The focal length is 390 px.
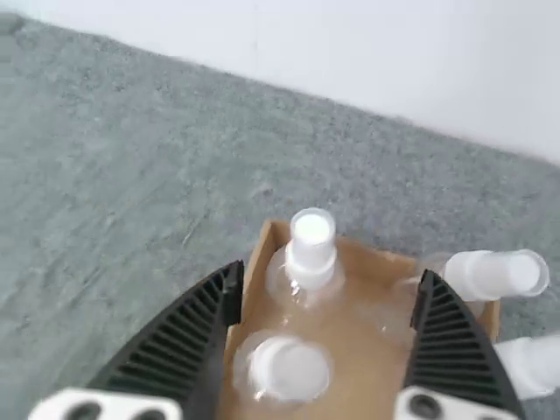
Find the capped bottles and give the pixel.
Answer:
(311, 239)

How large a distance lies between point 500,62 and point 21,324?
547mm

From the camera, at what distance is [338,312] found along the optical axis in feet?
1.207

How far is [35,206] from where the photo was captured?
41.3cm

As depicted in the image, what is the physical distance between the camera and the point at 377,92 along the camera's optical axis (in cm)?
50.0

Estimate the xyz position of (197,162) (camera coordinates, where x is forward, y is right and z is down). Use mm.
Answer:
(454, -103, -56)

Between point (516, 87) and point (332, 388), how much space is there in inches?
15.15

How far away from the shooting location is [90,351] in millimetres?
346

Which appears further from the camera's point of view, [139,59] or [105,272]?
[139,59]

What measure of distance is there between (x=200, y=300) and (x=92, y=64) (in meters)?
0.524

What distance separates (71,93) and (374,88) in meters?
0.382

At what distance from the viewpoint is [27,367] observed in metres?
0.336

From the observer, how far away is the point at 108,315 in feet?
1.188

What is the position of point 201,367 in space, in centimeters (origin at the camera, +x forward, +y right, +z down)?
(9.5, -2.0, 3.7)

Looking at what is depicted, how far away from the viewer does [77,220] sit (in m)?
0.408

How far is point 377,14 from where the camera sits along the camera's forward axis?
1.399 ft
